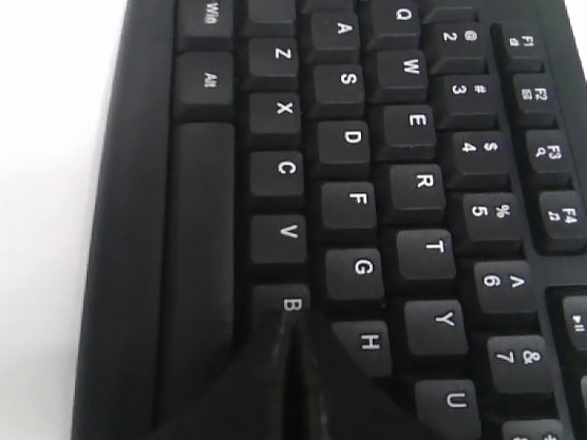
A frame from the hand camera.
Left of the end effector or right of it, where's the space bar at (201, 265)?
=> left
Do the fingers need to come up or go down in the wrist cam's view to aim at the space bar at (201, 265)?
=> up
How far must you still advance to be level with the space bar at (201, 265)? Measure in inches. Leave out the unit.
=> 0.8
